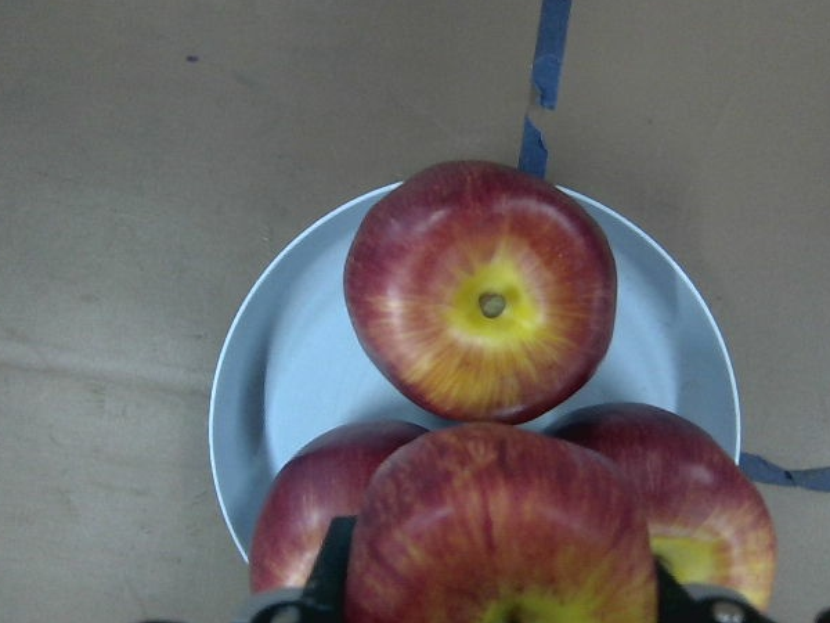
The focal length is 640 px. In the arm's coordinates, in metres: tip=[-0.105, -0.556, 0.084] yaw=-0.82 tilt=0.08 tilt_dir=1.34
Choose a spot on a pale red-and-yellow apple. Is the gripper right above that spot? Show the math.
Pale red-and-yellow apple: pixel (711, 530)
Spot straight below the gripper: (470, 460)
Error right in the image ≈ 0.062 m
Error up in the image ≈ -0.001 m
Image right, in the arm's axes = (cos(yaw), sin(yaw)) = (cos(-0.82), sin(-0.82)) = (0.682, -0.731)
Image up, in the arm's axes = (-sin(yaw), cos(yaw)) = (0.731, 0.682)
Move = error right × image right + error up × image up = 0.062 × (0.682, -0.731) + (-0.001) × (0.731, 0.682) = (0.042, -0.046) m
Goal = tip + move = (-0.105, -0.556) + (0.042, -0.046) = (-0.063, -0.602) m
Distance to move = √(0.042² + (-0.046)²) = 0.062 m
Lined up (within 0.02 m)? 0.062 ≥ 0.02, so no
